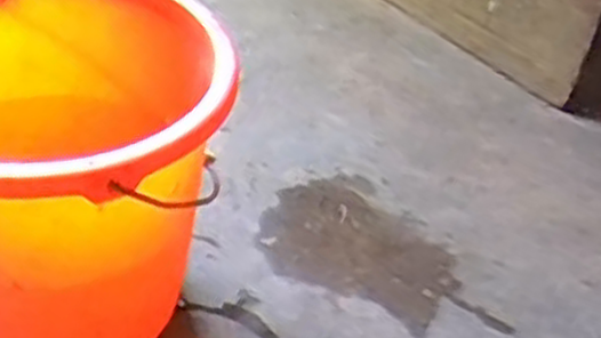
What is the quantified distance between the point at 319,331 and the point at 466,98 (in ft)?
1.617

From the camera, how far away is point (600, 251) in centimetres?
114.3

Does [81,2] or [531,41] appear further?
[531,41]

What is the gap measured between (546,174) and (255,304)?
47.0 cm

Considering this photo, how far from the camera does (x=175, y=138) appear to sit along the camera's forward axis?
0.702 m

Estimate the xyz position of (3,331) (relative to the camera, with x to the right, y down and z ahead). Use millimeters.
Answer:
(-262, 144, 807)

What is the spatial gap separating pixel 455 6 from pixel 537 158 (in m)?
0.298

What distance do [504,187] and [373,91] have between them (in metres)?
0.265

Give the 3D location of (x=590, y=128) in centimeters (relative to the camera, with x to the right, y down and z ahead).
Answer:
(41.6, -5.9, 132.4)

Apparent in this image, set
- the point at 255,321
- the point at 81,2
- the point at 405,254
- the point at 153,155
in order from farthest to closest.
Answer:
the point at 405,254 → the point at 255,321 → the point at 81,2 → the point at 153,155

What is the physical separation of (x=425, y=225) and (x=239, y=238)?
0.236 metres

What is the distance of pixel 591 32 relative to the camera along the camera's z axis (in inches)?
50.75

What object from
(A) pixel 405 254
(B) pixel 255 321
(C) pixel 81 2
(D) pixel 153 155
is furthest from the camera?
(A) pixel 405 254

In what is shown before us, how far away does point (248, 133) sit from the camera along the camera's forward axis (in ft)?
3.964

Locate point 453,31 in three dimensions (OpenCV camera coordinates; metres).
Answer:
(0.239, -0.216, 1.439)

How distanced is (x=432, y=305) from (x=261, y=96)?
0.399 meters

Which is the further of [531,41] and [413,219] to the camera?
[531,41]

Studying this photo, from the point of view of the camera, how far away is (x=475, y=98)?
1.320m

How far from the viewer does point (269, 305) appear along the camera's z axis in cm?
100.3

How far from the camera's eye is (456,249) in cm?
111.1

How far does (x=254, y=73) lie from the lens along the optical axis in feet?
4.236

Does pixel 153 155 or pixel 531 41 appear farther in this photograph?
pixel 531 41

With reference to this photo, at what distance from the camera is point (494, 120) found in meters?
1.302
